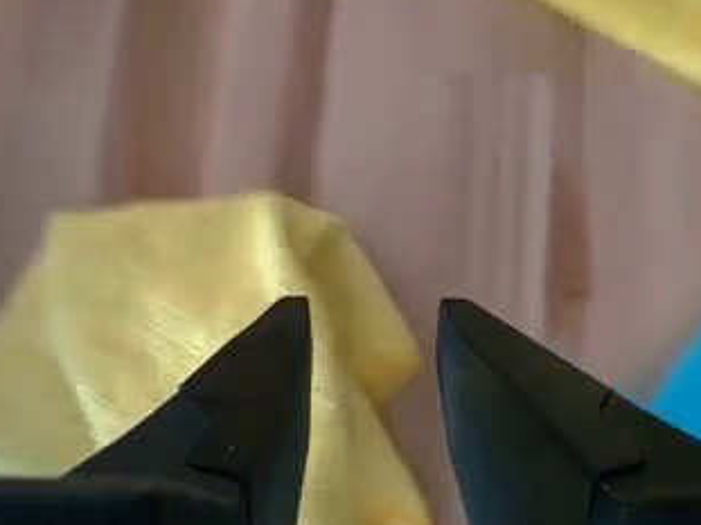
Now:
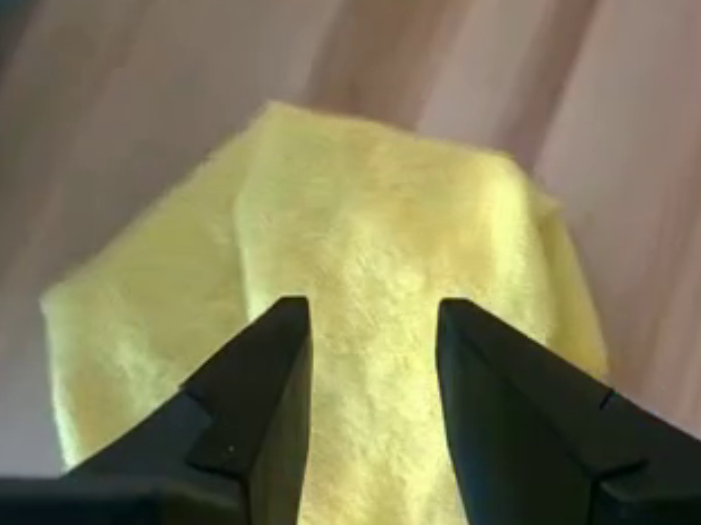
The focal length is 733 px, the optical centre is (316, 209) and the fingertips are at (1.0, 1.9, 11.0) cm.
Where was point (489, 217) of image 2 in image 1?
[256, 262]
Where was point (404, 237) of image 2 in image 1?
[189, 302]
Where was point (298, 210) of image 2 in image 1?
[96, 305]
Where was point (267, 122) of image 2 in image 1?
[55, 240]
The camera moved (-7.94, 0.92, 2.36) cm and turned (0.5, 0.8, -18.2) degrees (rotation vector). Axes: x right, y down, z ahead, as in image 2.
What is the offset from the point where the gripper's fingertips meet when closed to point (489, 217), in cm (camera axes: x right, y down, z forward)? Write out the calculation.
Same point in image 1: (256, 262)
Lens distortion: small
Without the rotation = (256, 262) rotated by (-0.5, -0.8, 18.2) degrees = (231, 245)
Parallax in x = 231 - 489 = -258 px
Pixels from centre = 231 - 316 = -85 px
Depth = (focal length · move right - pixels from centre · move ahead) / parallax = (733 · (-7.94) - (-85) · 2.36) / (-258) = (-5820.02 - (-200.6)) / (-258) = -5619.42 / (-258) = 21.8 cm
Right of the camera = (x - centre x) · depth / focal length = (489 - 316) · 21.8 / 733 = 5.1 cm
Down from the camera = (y - centre y) · depth / focal length = (217 - 209) · 21.8 / 733 = 0.2 cm
From the fingertips = (right, down, depth) - fingertips = (5.1, 0.2, 21.8) - (1.0, 1.9, 11.0) = (4.1, -1.7, 10.8) cm
If I closed now, would that point be between the fingertips? no
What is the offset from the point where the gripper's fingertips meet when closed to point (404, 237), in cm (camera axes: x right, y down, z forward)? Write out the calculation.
Same point in image 1: (189, 302)
Lens distortion: small
Without the rotation = (189, 302) rotated by (-0.5, -0.8, 18.2) degrees = (155, 263)
Parallax in x = 155 - 404 = -249 px
Pixels from centre = 155 - 316 = -161 px
Depth = (focal length · move right - pixels from centre · move ahead) / parallax = (733 · (-7.94) - (-161) · 2.36) / (-249) = (-5820.02 - (-379.96)) / (-249) = -5440.06 / (-249) = 21.8 cm
Right of the camera = (x - centre x) · depth / focal length = (404 - 316) · 21.8 / 733 = 2.6 cm
Down from the camera = (y - centre y) · depth / focal length = (237 - 209) · 21.8 / 733 = 0.8 cm
From the fingertips = (right, down, depth) - fingertips = (2.6, 0.8, 21.8) - (1.0, 1.9, 11.0) = (1.6, -1.1, 10.8) cm
If I closed now, would that point be between the fingertips? no
